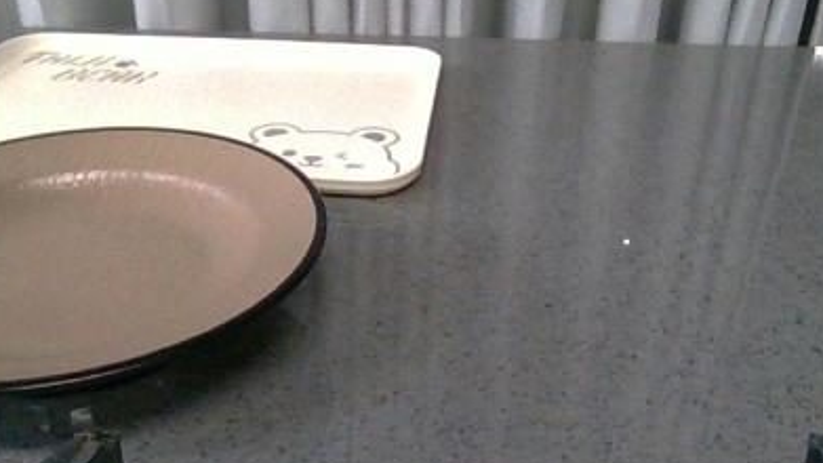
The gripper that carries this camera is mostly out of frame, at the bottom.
<question>how far forward along the approach axis is the plate seen at 51,262 relative to the finger tips
No need to be exact.</question>
<answer>The forward distance from the fingertips along the approach axis to the plate seen at 51,262 is 26 cm.</answer>
<question>How far should you strafe to line up with the plate seen at 51,262? No need to be exact.</question>
<answer>The lateral move that lines the hand up with the plate seen at 51,262 is 16 cm left.</answer>
